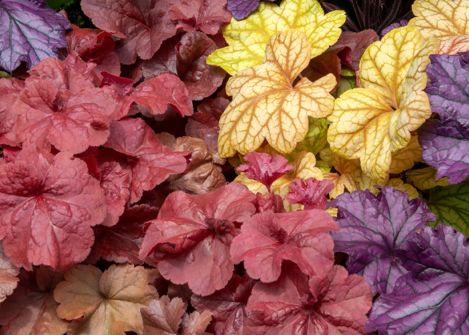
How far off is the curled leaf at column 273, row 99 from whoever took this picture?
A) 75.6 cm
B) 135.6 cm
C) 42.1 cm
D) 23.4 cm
C

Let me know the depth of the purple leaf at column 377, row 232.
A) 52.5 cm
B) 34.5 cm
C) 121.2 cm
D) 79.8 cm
B

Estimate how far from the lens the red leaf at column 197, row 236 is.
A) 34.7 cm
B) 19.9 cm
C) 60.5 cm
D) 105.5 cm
A

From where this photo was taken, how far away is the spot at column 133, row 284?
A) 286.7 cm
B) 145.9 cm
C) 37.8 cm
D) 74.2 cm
C

